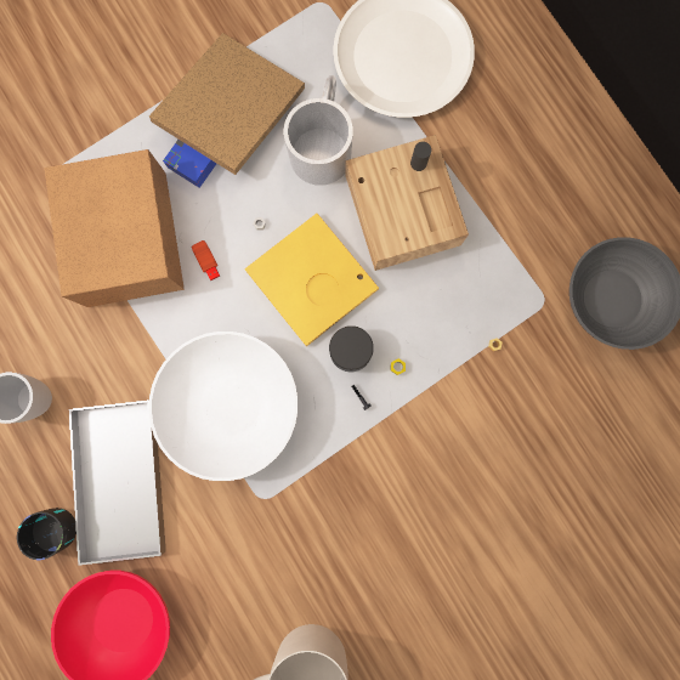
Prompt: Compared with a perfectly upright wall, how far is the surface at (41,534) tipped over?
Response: Roughly 90 degrees.

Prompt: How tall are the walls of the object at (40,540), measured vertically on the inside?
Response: Roughly 1.1 inches.

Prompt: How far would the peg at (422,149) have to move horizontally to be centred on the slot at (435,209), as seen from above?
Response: Roughly 2.2 inches.

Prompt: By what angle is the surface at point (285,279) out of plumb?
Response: Roughly 90 degrees.

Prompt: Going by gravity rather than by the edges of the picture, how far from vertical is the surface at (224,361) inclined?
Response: Roughly 54 degrees.

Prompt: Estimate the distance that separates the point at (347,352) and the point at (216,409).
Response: Roughly 6.3 inches.

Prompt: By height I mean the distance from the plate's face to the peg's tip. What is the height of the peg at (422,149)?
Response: Roughly 1.3 inches.

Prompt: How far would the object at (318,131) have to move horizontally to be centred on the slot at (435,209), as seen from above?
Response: Roughly 5.9 inches.

